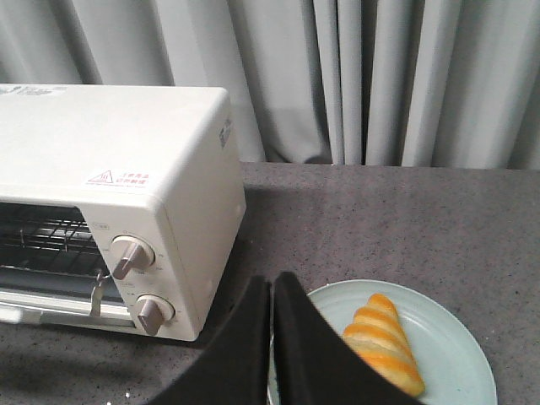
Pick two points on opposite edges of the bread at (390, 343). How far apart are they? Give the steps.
Actual size: about 7.7 cm
Opposite edges: (357, 310), (418, 371)
Size in the image = sqrt((418 - 357)^2 + (371 - 310)^2) = 86 px
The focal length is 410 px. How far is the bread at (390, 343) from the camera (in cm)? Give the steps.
Distance from the camera = focal length * actual size / size in the image = 410 * 7.7 / 86 = 36.7 cm
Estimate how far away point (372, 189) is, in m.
0.61
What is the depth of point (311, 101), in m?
0.64
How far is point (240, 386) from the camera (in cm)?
6.5
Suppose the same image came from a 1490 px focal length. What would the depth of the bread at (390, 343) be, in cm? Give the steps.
Distance from the camera = focal length * actual size / size in the image = 1490 * 7.7 / 86 = 133.4 cm
